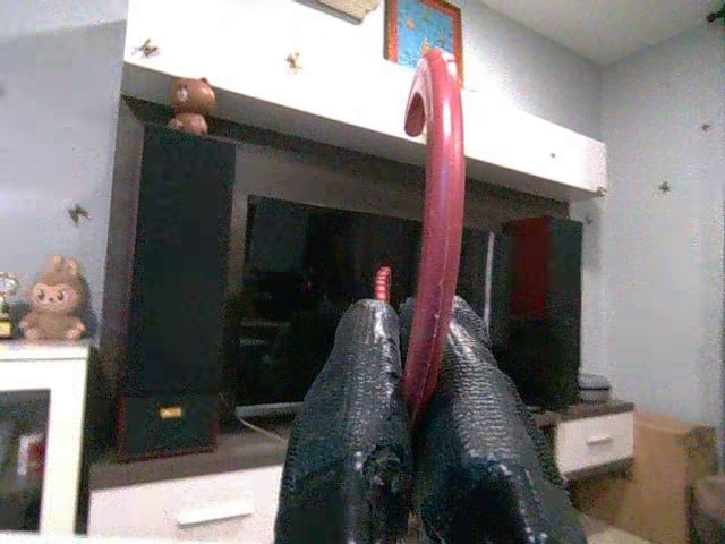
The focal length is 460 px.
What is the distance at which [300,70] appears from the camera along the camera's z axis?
4.505 feet

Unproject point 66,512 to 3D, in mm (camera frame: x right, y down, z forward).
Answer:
(-617, 509, 932)

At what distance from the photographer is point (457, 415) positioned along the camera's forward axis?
0.06 metres

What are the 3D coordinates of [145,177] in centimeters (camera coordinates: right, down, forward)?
(-51.5, -20.8, 106.2)

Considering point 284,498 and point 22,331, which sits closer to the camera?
point 284,498

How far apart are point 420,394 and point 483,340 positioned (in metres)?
0.02

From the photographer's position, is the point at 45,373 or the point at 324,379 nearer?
the point at 324,379

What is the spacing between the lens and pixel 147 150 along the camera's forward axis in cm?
106.7

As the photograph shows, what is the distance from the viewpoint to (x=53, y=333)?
44.96 inches

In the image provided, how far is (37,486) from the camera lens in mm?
941

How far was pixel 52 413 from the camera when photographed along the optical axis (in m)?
0.94

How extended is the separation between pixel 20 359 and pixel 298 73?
3.372 ft

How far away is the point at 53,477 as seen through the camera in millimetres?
932

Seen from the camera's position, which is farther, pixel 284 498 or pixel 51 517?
pixel 51 517

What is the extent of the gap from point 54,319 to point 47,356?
237 millimetres

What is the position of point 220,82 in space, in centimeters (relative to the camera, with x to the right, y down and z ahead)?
(-39.9, -50.7, 124.9)

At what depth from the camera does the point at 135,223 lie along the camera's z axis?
1.05 m

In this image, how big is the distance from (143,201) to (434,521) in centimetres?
114.4

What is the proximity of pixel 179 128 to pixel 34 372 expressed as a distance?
646 mm

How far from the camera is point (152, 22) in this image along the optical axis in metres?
1.18
